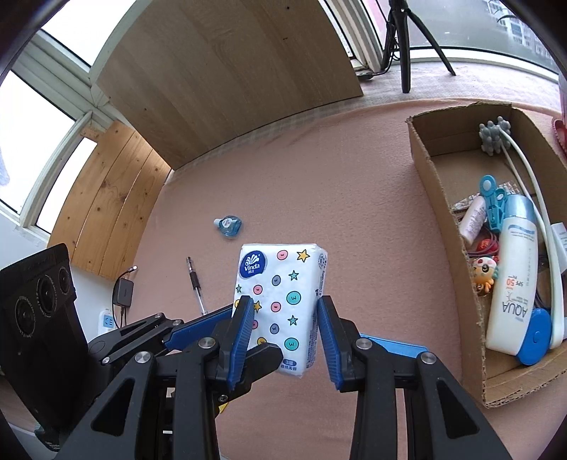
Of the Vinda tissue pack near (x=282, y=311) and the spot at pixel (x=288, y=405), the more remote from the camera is the spot at pixel (x=288, y=405).
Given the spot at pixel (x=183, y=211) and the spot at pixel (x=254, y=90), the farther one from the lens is the spot at pixel (x=183, y=211).
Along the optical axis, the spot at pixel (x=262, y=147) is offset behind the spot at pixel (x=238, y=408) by 17.1 centimetres.
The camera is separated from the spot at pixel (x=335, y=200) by 24.9 centimetres.
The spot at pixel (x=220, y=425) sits 20.1 centimetres from the camera.
